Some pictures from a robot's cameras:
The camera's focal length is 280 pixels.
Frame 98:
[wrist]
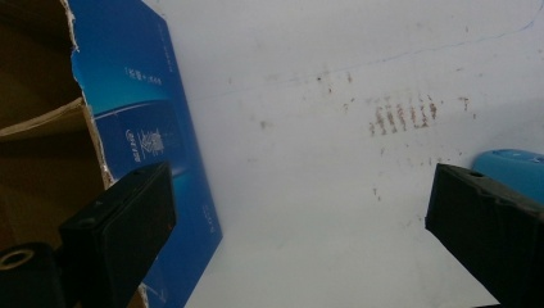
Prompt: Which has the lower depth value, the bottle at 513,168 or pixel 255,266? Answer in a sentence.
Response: Comparing the bottle at 513,168 and pixel 255,266, the smaller distance from the camera belongs to the bottle at 513,168.

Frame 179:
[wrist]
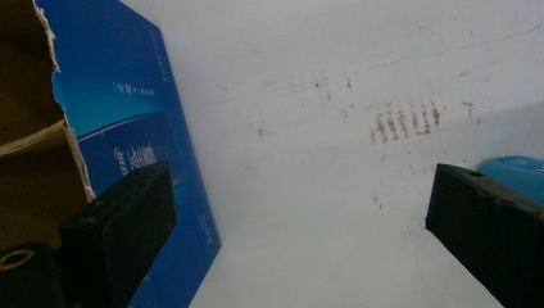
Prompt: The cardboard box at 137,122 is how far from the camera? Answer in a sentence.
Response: The camera is separated from the cardboard box at 137,122 by 0.20 m.

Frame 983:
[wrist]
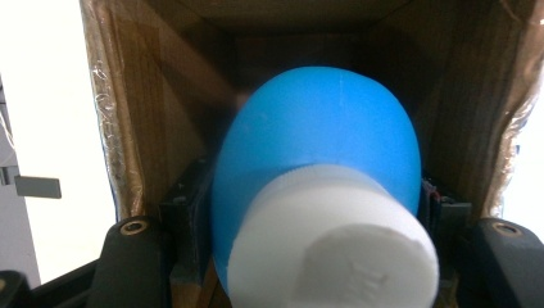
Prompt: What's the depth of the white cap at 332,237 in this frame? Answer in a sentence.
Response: The distance between the lens and the white cap at 332,237 is 0.05 m.

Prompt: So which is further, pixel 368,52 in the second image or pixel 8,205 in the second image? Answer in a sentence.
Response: Given pixel 368,52 in the second image and pixel 8,205 in the second image, the farther one from the lens is pixel 368,52 in the second image.

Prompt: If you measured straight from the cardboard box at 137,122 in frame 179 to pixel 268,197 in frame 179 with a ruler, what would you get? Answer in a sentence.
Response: Measured point to point, the cardboard box at 137,122 in frame 179 and pixel 268,197 in frame 179 are 0.16 m apart.

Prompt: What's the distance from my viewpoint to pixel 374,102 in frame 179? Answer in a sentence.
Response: Pixel 374,102 in frame 179 lies at roughly 0.28 m from the camera.

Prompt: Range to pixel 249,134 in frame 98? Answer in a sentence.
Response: Along the camera's viewing axis, pixel 249,134 in frame 98 is 0.31 m out.

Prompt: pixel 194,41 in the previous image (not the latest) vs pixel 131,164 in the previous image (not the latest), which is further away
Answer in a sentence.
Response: Of the two, pixel 194,41 in the previous image (not the latest) and pixel 131,164 in the previous image (not the latest), the farther is pixel 194,41 in the previous image (not the latest).

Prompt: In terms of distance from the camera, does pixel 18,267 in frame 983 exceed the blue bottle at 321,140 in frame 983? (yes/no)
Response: Yes.

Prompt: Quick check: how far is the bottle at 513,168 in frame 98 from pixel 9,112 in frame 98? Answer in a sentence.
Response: The real-world distance between the bottle at 513,168 in frame 98 and pixel 9,112 in frame 98 is approximately 0.42 m.

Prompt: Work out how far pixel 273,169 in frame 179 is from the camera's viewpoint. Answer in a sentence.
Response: The distance from the camera to pixel 273,169 in frame 179 is 0.30 m.

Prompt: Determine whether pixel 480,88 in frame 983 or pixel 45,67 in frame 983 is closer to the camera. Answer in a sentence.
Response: The nearer to the camera, of pixel 480,88 in frame 983 and pixel 45,67 in frame 983, is pixel 480,88 in frame 983.

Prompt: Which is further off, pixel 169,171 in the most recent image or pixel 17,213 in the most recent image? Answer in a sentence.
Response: Of the two, pixel 169,171 in the most recent image and pixel 17,213 in the most recent image, the farther is pixel 17,213 in the most recent image.

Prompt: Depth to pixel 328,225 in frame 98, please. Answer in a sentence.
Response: The distance from the camera to pixel 328,225 in frame 98 is 0.32 m.

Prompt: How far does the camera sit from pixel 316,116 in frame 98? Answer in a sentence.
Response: The estimated depth of pixel 316,116 in frame 98 from the camera is 0.30 m.

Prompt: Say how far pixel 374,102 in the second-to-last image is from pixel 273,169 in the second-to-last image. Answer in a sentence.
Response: In the real scene, pixel 374,102 in the second-to-last image and pixel 273,169 in the second-to-last image are separated by 0.13 m, point to point.

